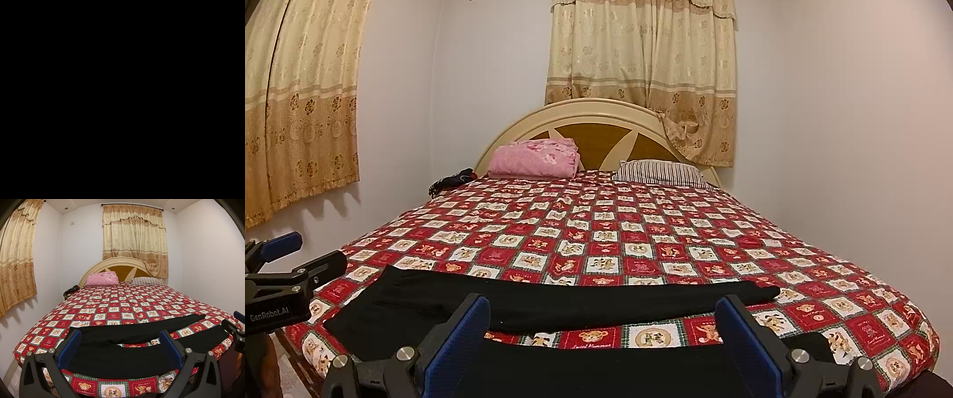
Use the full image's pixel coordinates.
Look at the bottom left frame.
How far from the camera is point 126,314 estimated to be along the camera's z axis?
622mm

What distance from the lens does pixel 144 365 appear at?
26.0cm

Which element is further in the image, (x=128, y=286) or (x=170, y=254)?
(x=170, y=254)

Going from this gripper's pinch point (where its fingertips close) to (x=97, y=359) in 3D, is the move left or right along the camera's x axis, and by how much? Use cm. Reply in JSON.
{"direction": "left", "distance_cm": 8.1}

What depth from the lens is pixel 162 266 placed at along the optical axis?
181.4 cm

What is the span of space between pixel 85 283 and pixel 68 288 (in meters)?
0.478

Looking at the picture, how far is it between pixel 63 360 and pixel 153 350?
331 millimetres

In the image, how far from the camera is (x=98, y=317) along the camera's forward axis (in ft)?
1.972

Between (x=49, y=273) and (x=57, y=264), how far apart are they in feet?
1.342

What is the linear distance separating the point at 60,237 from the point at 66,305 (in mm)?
1997

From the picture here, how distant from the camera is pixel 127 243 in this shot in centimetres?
169.8

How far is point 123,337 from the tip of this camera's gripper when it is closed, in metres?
0.288

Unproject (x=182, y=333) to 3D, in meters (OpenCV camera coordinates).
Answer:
(0.298, 0.141, 0.354)

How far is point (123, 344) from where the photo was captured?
0.374 meters

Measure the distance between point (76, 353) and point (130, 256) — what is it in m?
1.977

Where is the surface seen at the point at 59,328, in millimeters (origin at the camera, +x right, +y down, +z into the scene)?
(-374, 153, 475)

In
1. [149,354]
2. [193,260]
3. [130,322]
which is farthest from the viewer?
[193,260]

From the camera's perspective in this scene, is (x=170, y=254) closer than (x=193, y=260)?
No

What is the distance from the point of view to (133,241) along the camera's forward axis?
1.674m

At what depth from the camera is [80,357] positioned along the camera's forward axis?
288 mm

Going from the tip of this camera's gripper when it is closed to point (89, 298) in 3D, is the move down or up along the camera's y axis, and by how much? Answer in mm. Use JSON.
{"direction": "up", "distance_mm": 90}

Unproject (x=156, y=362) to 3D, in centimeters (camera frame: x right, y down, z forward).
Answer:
(12.9, 20.6, 26.0)

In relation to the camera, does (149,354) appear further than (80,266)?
No

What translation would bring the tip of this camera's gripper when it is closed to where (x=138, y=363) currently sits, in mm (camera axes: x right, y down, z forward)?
(64, 172, 141)

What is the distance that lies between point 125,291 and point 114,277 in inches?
20.88

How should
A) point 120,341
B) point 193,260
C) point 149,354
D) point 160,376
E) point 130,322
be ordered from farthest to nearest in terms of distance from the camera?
point 193,260 → point 130,322 → point 120,341 → point 149,354 → point 160,376

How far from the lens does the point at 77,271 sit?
1.863 meters
